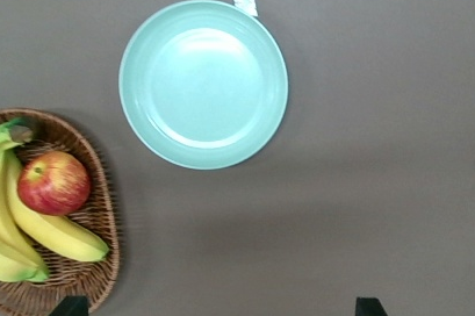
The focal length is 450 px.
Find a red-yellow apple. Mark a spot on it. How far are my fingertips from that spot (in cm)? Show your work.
Where the fingertips would meet: pixel (223, 306), depth ≈ 16.4 cm
Red-yellow apple: pixel (54, 182), depth ≈ 50.4 cm
Forward = object depth − fingertip depth = 50.4 − 16.4 = 34.0 cm
Right of the fingertips ≈ -21.3 cm
Down from the fingertips ≈ -1.0 cm
Total distance = √(forward² + right² + down²) = √(34.0² + (-21.3)² + (-1.0)²) = 40.1 cm
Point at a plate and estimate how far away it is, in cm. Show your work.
Position in the image: (203, 72)
Edge pixels: (203, 0), (203, 169)
Size in the image = 169 − 0 = 169 px
Physical size ≈ 19.8 cm
Depth = focal length × physical size ÷ size in the image = 450 × 19.8 ÷ 169 = 52.7 cm
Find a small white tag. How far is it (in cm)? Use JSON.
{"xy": [244, 0], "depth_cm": 53.5}
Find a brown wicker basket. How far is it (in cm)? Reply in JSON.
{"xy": [24, 302], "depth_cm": 57.6}
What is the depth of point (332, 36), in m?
0.538
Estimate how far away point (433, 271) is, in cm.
57.4
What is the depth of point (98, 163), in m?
0.539
